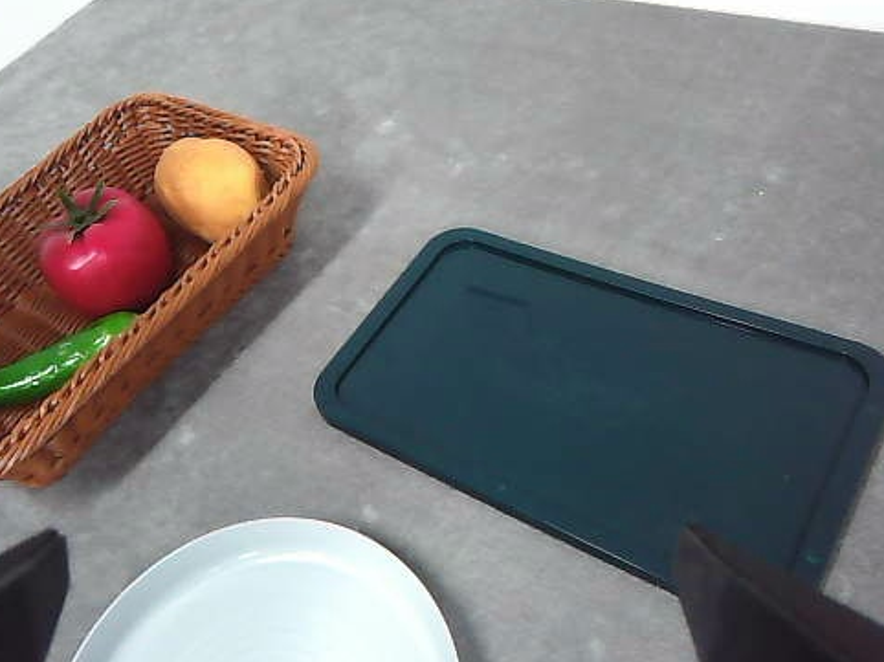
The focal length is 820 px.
[request] How far should you strafe to line up with the tomato @ (105, 257)? No need to be exact.
[reply] 6 inches to the left
[request] How far away is the dark matt tray @ (618, 411) from the hand's fingertips? No need to be exact.
[reply] 13 inches
[request] Project the fingertip-to-tomato @ (105, 257) vector onto the approach axis: how long is it? No need to be exact.
[reply] 14 inches
